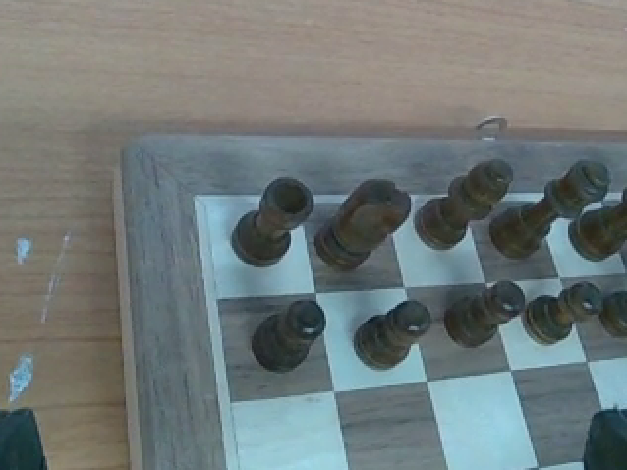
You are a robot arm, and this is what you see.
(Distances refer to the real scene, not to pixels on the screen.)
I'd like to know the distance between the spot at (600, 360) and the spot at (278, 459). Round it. 12cm
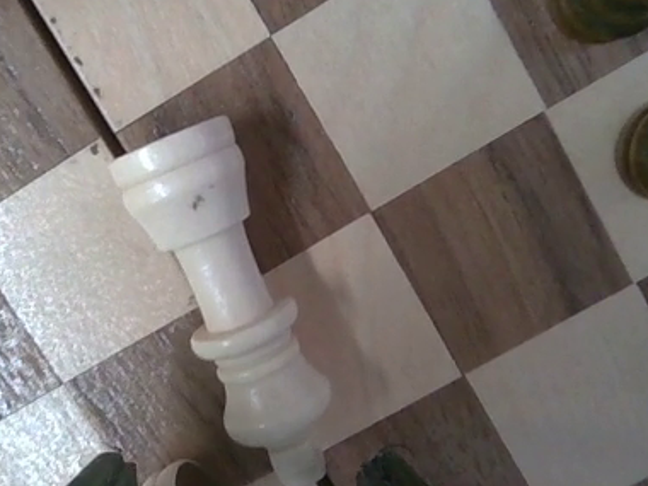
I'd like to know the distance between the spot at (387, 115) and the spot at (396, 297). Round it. 3cm
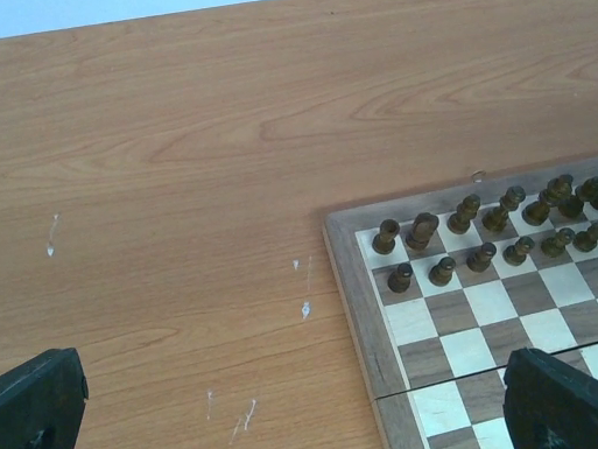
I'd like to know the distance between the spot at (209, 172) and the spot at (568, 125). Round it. 35cm
